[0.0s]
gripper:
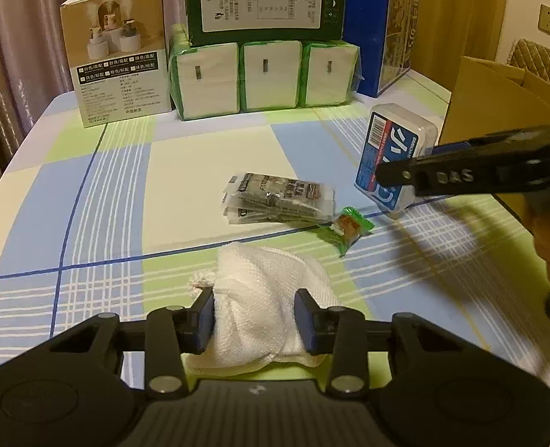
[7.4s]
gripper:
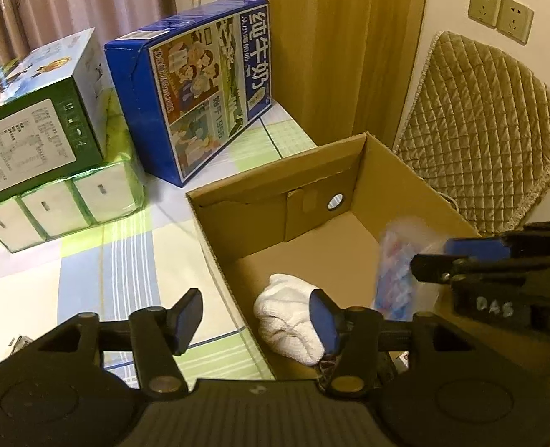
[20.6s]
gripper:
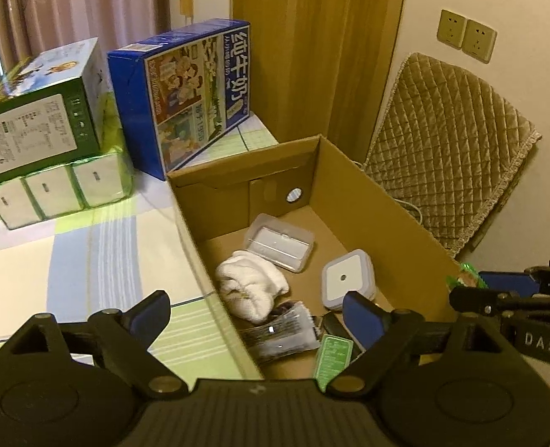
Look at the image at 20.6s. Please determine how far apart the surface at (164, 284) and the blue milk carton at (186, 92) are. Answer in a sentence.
A string stretched from the surface at (164, 284) to the blue milk carton at (186, 92) would measure 311 millimeters.

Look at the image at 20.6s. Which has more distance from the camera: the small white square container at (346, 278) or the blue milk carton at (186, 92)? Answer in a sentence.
Depth comparison of the blue milk carton at (186, 92) and the small white square container at (346, 278): the farther is the blue milk carton.

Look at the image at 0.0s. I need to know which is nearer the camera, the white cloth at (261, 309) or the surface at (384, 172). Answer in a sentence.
Out of the white cloth at (261, 309) and the surface at (384, 172), closest to the camera is the white cloth at (261, 309).

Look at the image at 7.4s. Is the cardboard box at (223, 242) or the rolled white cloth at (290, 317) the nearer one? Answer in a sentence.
Comparing how far the cardboard box at (223, 242) and the rolled white cloth at (290, 317) are from the camera, the nearer is the rolled white cloth.

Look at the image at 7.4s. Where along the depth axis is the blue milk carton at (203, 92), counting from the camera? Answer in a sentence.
Judging by eye, the blue milk carton at (203, 92) is 413 millimeters from the camera.

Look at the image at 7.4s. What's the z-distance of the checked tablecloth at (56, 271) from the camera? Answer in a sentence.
The image puts the checked tablecloth at (56, 271) at a depth of 357 millimeters.

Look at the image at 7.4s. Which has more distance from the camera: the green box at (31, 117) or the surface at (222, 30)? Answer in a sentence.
As for the surface at (222, 30) and the green box at (31, 117), the farther away is the surface at (222, 30).

